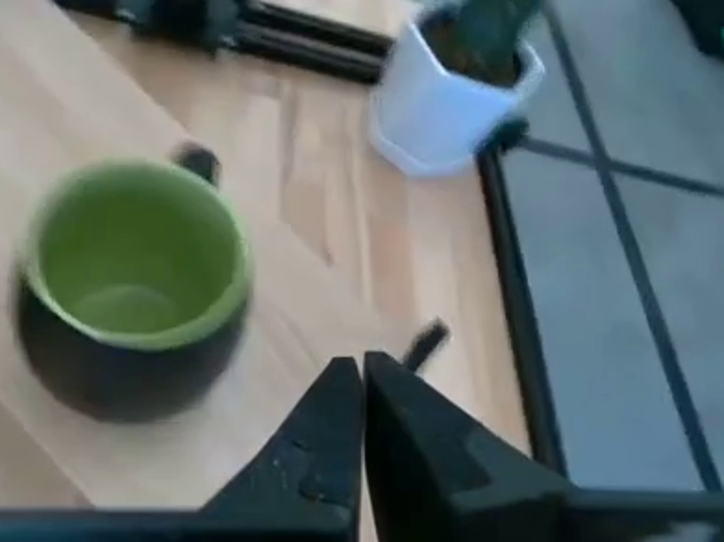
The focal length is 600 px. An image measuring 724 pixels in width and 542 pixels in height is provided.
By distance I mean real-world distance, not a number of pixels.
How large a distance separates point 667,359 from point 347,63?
5.846 ft

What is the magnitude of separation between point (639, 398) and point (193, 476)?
1.913 m

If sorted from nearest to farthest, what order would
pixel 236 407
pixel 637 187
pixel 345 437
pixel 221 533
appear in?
pixel 221 533
pixel 345 437
pixel 236 407
pixel 637 187

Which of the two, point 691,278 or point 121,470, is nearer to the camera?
point 121,470

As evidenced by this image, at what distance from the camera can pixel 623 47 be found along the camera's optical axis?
304.5 cm

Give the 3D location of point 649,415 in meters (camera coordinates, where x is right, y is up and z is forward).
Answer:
(0.864, -0.442, 1.924)

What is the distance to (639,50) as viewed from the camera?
308.6cm

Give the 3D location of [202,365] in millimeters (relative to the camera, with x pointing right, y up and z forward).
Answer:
(-63, -37, 228)

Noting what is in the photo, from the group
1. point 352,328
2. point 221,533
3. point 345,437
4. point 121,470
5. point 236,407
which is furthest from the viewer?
point 352,328

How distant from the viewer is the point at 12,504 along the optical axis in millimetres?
366

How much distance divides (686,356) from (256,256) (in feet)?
6.823

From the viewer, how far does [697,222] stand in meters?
2.527

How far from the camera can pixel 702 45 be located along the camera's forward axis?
3429mm

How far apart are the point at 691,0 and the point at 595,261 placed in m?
2.027

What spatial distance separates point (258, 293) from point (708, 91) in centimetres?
336.9

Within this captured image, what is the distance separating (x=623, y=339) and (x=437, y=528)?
2163mm

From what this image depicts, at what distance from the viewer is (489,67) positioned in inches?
22.93

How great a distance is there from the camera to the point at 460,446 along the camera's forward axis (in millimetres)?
72

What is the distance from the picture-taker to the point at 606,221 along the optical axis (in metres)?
2.346

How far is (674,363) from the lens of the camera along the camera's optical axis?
2071 mm

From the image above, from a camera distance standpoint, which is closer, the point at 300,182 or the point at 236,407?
the point at 236,407

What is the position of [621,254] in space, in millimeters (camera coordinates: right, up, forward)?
(917, 57, 2278)

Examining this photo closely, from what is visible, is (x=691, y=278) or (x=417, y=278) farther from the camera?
(x=691, y=278)
